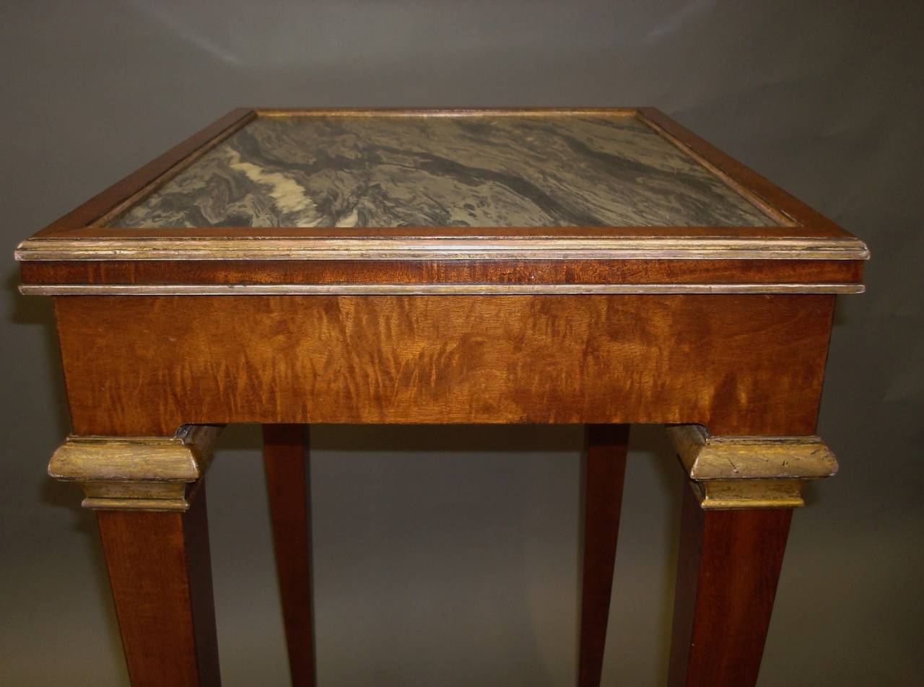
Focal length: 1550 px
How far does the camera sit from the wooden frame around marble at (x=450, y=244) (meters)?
Approx. 0.75 m.

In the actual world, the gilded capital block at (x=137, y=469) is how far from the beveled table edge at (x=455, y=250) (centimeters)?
Approx. 19 cm.

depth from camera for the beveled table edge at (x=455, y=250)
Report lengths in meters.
Approx. 0.75 m.

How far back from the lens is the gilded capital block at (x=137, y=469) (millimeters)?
Approx. 772 mm.

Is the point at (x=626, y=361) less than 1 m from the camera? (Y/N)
Y.

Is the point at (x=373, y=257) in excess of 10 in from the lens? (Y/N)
Y.

